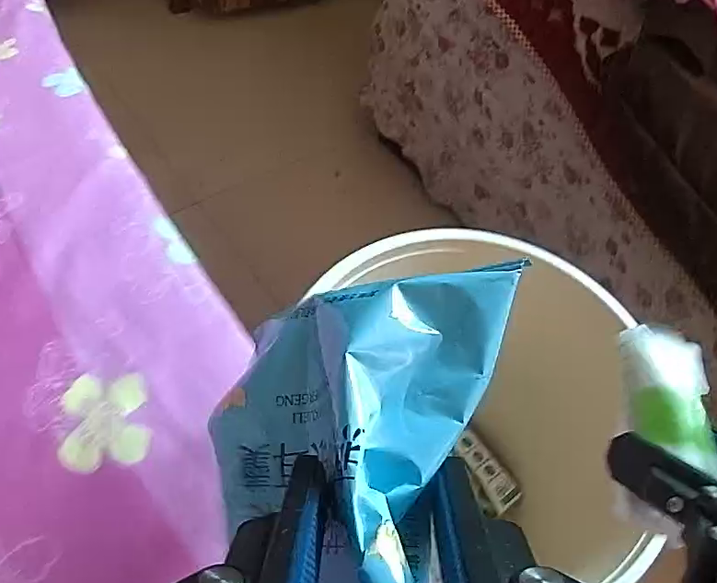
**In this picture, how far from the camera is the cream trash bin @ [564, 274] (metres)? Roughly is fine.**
It's 0.39 m away.

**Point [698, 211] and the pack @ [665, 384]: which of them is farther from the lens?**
Looks like point [698, 211].

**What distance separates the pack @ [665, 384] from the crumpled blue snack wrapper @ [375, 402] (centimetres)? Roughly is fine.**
Best guess: 13 cm.

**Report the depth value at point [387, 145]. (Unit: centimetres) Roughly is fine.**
Point [387, 145] sits about 102 cm away.

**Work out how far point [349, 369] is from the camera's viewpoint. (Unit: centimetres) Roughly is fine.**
I'd say 11 cm.

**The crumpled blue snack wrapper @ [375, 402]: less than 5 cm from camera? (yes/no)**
no

